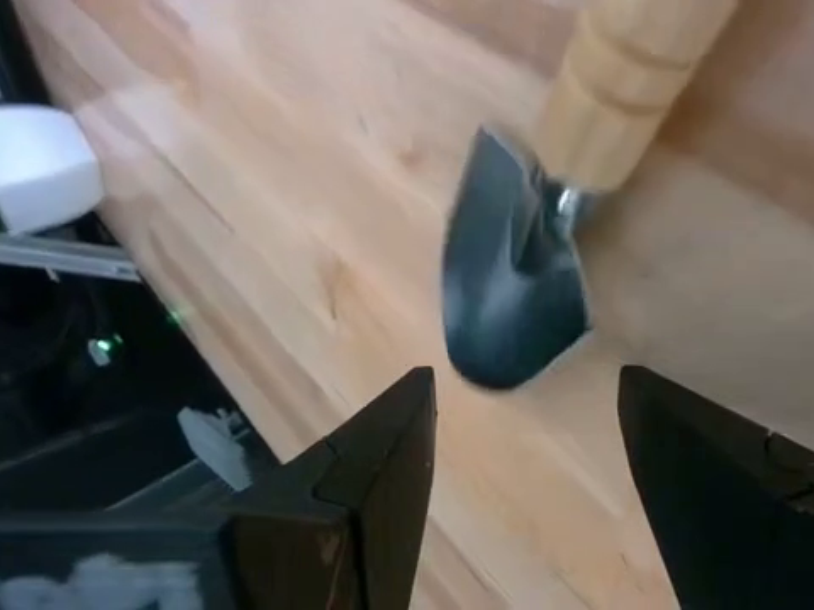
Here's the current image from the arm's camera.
Please state the horizontal and vertical adjustment that aligns the gripper's axis with the trowel.
a. 0.2 centimeters to the left, then 4.1 centimeters up
b. 0.2 centimeters to the left, then 4.1 centimeters down
a.
